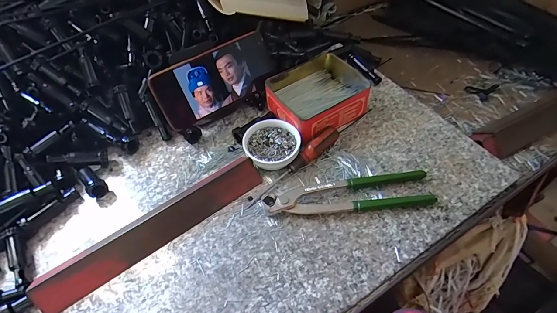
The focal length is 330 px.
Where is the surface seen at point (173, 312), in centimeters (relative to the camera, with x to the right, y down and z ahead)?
(-10.4, 15.5, 32.0)

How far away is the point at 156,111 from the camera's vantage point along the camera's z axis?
0.45m

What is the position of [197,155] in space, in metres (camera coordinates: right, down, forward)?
(-0.109, -0.001, 0.444)

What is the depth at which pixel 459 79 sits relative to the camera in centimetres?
55.8

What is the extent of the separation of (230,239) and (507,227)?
0.65 meters

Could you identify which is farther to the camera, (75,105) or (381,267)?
(75,105)

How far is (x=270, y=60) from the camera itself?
0.48 metres

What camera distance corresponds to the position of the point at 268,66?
48.0 cm

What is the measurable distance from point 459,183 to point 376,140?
0.12 metres

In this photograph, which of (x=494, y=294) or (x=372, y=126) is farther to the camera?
(x=494, y=294)

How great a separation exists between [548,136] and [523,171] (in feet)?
0.28

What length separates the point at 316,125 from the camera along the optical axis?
1.405ft

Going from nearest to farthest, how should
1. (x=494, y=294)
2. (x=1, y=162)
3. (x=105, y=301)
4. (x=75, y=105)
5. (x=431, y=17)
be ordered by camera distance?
(x=105, y=301) < (x=1, y=162) < (x=75, y=105) < (x=431, y=17) < (x=494, y=294)

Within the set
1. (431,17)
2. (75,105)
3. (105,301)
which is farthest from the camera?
(431,17)

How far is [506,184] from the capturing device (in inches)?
15.51

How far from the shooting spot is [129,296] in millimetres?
332

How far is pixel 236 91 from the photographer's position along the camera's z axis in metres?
0.47

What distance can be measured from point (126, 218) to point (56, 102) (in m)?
0.19

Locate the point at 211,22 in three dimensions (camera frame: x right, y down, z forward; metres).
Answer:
(-0.103, -0.206, 0.505)

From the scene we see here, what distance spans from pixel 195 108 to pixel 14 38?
0.27 meters

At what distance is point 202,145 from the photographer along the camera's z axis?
45.5cm

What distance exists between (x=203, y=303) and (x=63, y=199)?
0.22 m

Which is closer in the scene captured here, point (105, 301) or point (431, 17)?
point (105, 301)
